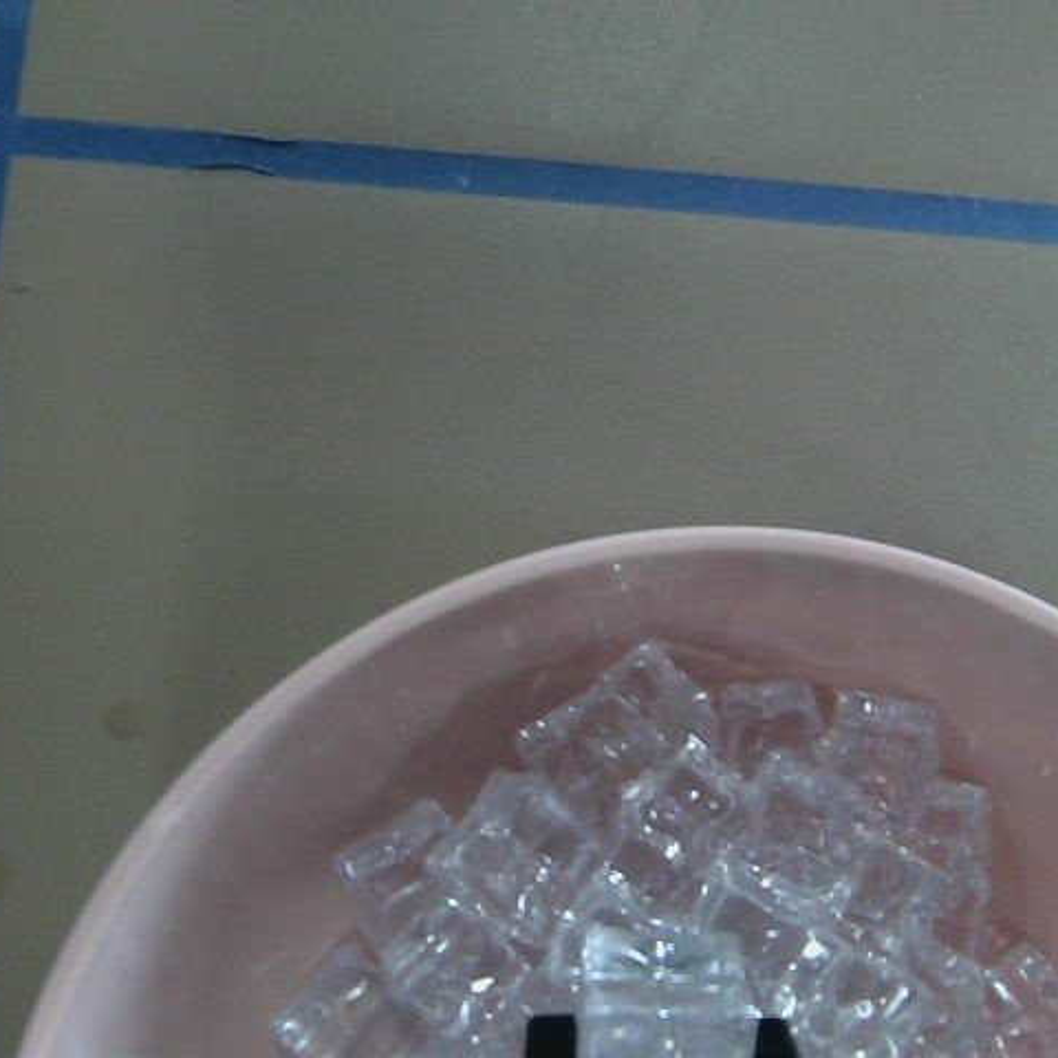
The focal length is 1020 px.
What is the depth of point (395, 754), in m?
0.186
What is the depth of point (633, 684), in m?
0.199
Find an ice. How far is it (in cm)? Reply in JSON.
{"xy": [768, 717], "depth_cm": 19.9}
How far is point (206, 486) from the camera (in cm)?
24.2
